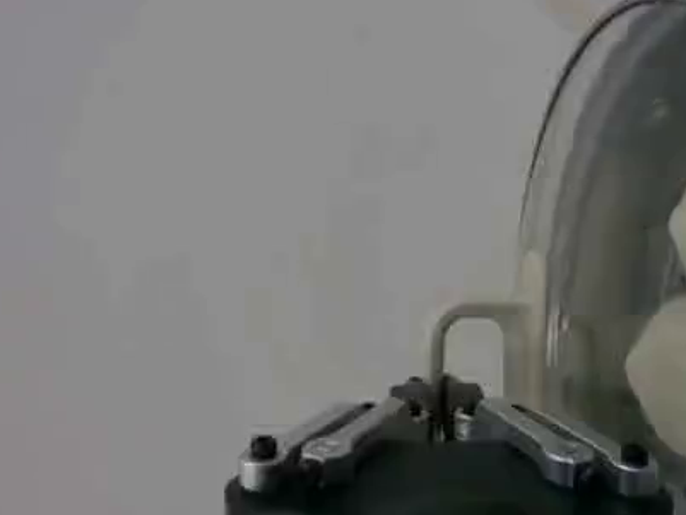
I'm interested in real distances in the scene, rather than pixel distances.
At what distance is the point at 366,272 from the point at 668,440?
0.31 meters

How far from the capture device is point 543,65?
528 mm

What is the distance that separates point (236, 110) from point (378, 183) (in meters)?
0.15

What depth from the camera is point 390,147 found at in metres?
0.53

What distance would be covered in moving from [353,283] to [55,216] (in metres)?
0.28

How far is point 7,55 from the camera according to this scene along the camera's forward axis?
0.56m

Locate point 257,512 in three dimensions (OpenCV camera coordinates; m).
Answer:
(-0.017, 0.051, 0.116)

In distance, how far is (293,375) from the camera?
510 millimetres

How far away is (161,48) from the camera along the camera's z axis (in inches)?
21.83

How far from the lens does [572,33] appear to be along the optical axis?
529 mm

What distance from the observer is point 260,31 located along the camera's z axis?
55.0cm

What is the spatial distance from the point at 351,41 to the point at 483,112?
14.4 centimetres

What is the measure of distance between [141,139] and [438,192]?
0.922ft

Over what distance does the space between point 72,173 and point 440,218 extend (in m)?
0.34

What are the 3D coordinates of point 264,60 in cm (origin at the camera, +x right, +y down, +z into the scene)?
(-7.4, -18.8, 54.6)

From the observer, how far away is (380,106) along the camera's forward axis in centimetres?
53.3

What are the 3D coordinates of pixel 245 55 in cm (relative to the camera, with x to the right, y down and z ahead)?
(-9.1, -19.3, 54.8)

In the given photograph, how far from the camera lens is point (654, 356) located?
231 mm
